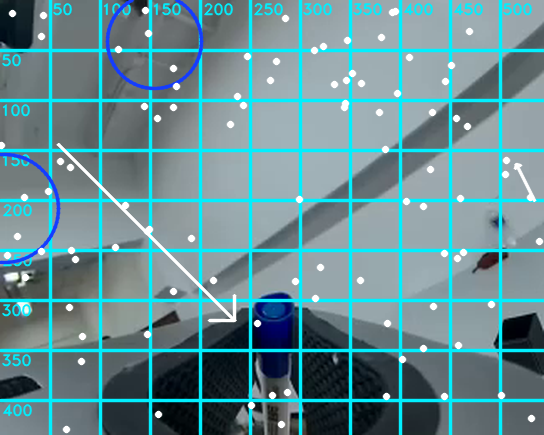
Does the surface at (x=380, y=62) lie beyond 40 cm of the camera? yes
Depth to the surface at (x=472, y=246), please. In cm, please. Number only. 91.1
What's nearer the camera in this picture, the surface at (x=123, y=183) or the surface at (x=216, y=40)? surface at (x=216, y=40)
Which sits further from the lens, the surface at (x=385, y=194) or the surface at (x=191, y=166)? surface at (x=191, y=166)
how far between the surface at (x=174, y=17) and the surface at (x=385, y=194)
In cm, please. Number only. 147.3
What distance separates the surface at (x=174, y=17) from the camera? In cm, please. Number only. 110.6
